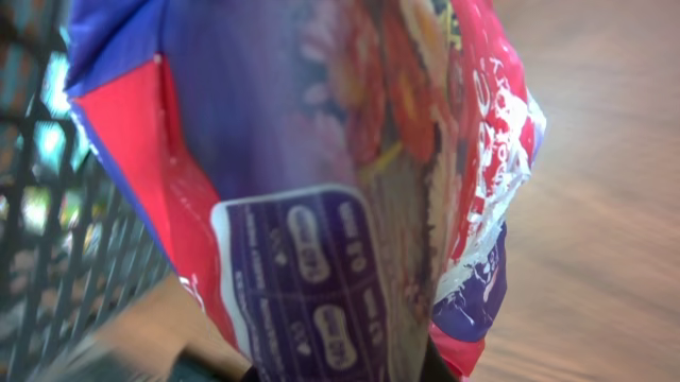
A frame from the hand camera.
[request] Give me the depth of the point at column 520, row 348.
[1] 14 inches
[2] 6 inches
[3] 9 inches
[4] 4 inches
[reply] 1
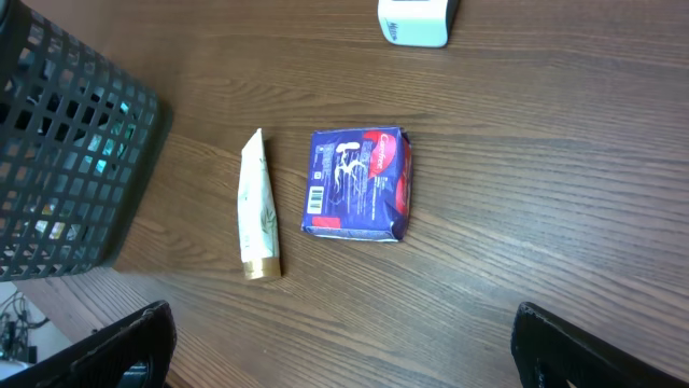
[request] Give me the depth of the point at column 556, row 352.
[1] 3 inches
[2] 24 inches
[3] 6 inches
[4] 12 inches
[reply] 1
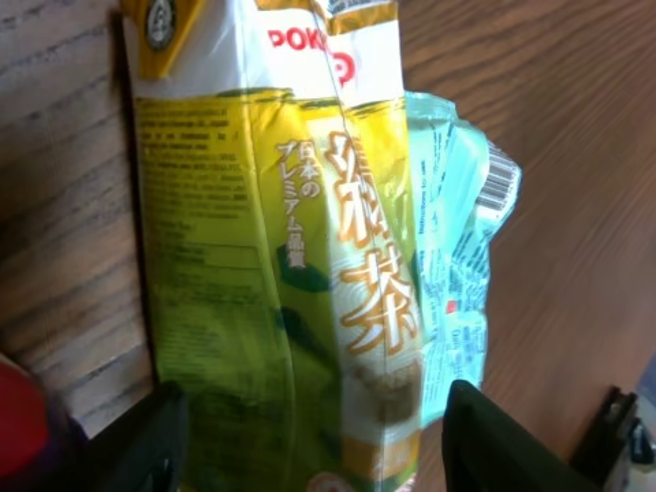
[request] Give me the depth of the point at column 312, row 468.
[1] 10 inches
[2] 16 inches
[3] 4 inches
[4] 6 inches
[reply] 3
